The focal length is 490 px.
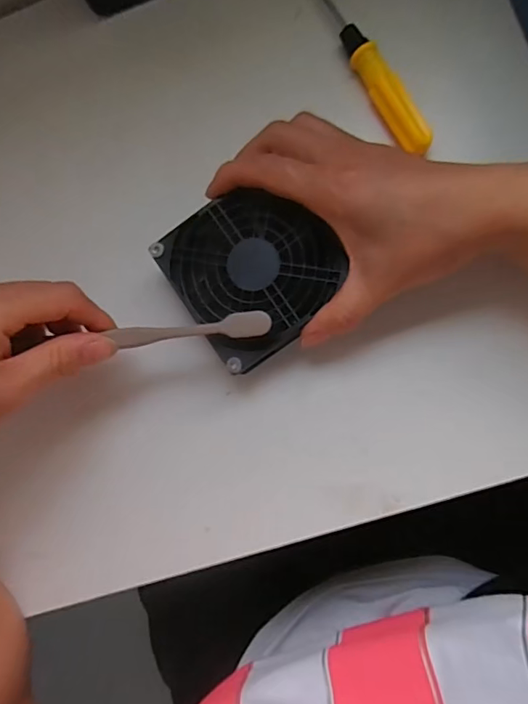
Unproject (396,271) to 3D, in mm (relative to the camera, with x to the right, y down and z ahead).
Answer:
(67, -41, 249)

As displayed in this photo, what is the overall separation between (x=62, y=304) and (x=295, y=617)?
13.25 inches

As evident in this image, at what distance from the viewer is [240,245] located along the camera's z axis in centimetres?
28.6

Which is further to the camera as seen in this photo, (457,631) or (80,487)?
(80,487)

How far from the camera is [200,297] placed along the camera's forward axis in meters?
0.288

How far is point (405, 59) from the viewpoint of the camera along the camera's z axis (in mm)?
421

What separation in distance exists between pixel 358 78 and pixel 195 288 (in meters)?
0.165

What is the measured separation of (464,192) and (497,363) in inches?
4.22

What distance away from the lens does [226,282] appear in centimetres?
28.6

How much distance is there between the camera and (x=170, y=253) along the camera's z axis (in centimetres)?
29.2

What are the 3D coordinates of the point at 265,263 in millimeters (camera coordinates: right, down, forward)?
(1, -51, 283)

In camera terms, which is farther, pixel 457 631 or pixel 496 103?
pixel 496 103

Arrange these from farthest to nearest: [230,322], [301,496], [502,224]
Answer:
1. [301,496]
2. [230,322]
3. [502,224]

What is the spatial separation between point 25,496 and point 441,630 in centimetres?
26.1

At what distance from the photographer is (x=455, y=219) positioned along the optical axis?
0.231m

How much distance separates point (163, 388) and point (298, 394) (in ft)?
0.286

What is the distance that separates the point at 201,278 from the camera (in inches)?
11.36

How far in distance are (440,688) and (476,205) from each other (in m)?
0.222

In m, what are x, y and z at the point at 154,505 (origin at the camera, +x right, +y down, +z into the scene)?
(-0.070, 0.098, 0.319)

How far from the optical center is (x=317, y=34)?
0.311 metres

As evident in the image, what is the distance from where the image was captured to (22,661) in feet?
1.038

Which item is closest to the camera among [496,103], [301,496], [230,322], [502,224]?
[502,224]

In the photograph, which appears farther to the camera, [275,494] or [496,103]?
[496,103]
